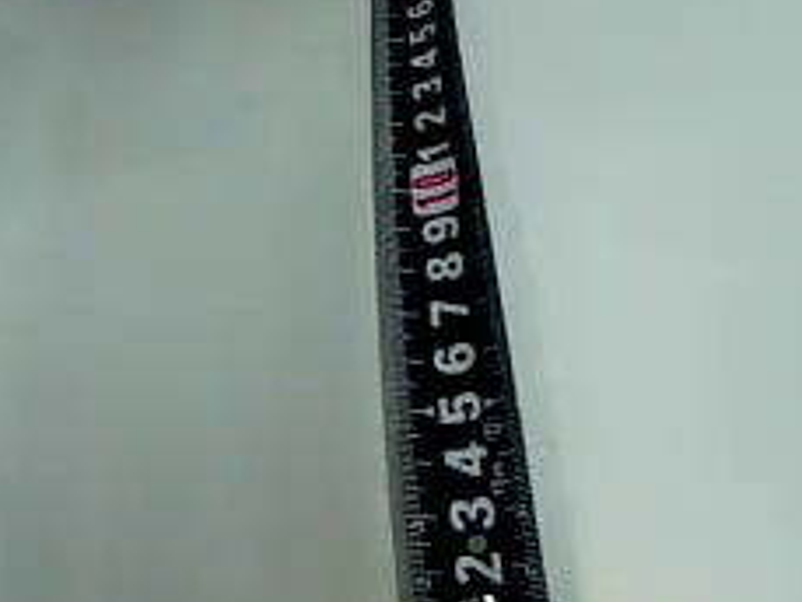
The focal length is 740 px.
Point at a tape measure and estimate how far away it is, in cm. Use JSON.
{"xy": [474, 582], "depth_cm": 12.0}
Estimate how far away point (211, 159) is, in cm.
17.4
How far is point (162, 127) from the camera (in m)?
0.18
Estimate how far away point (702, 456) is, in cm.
14.3
